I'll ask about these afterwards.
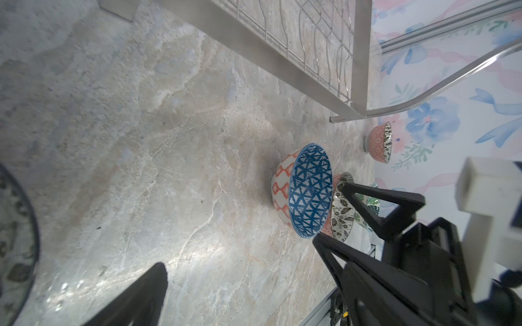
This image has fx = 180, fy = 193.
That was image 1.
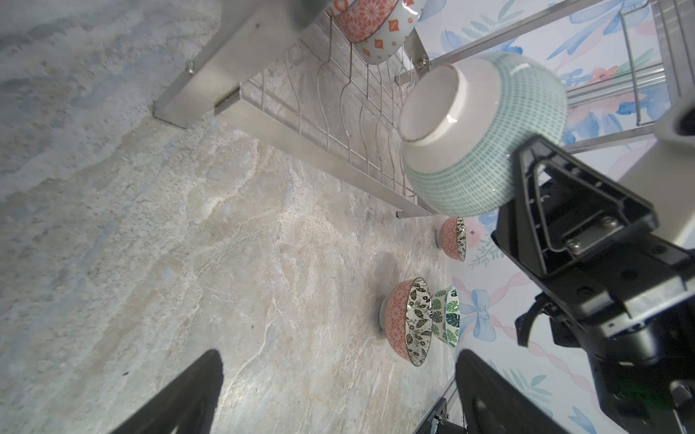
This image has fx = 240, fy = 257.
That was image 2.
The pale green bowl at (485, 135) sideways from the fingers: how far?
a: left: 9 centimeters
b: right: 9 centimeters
b
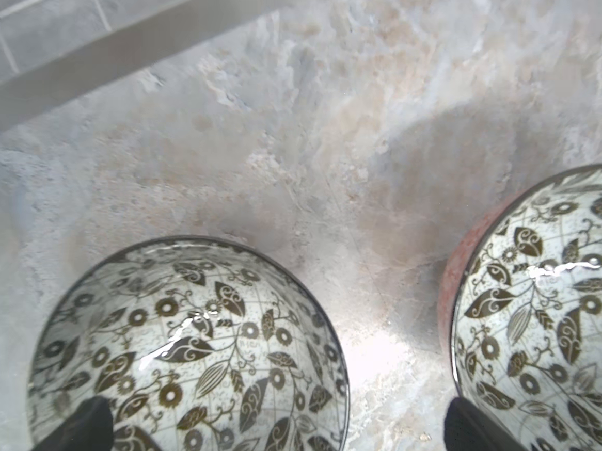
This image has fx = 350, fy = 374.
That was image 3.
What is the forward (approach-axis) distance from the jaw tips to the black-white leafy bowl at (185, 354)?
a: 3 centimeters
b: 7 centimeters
b
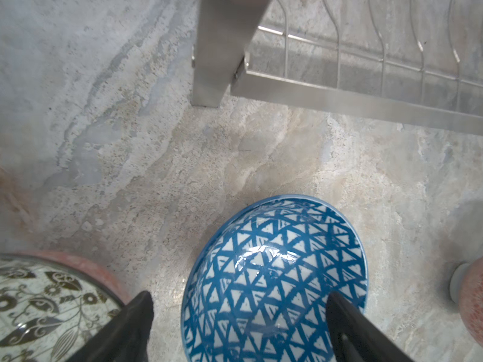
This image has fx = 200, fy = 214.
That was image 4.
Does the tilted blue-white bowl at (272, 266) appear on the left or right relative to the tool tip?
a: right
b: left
a
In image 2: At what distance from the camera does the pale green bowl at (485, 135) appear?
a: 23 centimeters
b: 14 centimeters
b
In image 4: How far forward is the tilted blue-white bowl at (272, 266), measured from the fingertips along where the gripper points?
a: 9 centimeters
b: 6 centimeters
b
